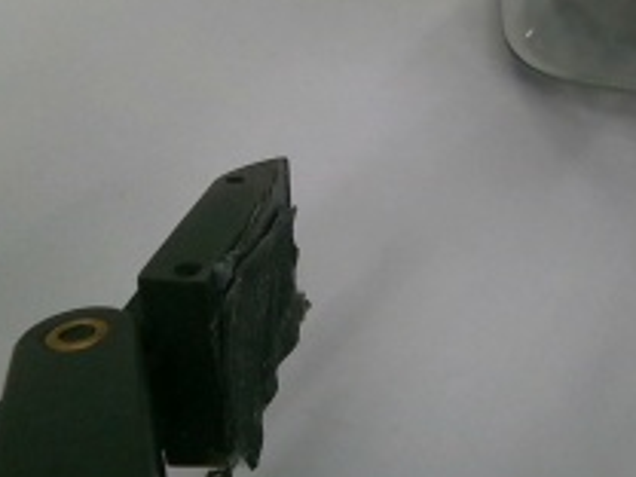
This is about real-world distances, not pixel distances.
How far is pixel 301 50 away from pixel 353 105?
22 mm

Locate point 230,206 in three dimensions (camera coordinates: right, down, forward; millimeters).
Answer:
(-11, -4, 88)

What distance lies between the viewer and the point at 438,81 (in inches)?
7.34

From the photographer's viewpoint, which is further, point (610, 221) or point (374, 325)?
point (610, 221)

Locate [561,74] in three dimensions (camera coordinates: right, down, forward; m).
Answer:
(0.075, -0.050, 0.193)

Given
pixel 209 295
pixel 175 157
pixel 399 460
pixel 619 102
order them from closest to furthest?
pixel 209 295 < pixel 399 460 < pixel 175 157 < pixel 619 102

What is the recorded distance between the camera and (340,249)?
0.533 ft

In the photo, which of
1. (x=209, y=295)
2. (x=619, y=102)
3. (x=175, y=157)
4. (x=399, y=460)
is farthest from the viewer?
(x=619, y=102)

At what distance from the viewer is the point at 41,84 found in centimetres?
16.9

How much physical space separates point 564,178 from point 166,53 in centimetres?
11.3

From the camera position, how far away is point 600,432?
0.502ft

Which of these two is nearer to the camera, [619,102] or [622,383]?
[622,383]

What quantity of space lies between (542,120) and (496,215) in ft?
0.120

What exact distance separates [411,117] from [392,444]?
0.086m

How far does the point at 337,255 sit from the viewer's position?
162mm

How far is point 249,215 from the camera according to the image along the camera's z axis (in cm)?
8.5

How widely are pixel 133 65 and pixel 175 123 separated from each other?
2.0 cm

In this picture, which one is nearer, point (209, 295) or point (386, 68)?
point (209, 295)

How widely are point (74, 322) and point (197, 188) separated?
0.092 meters

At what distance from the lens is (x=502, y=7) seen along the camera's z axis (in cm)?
20.0

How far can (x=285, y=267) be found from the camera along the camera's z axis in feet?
0.308

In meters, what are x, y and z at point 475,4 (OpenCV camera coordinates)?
(0.050, -0.074, 0.200)

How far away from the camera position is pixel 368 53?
0.187m
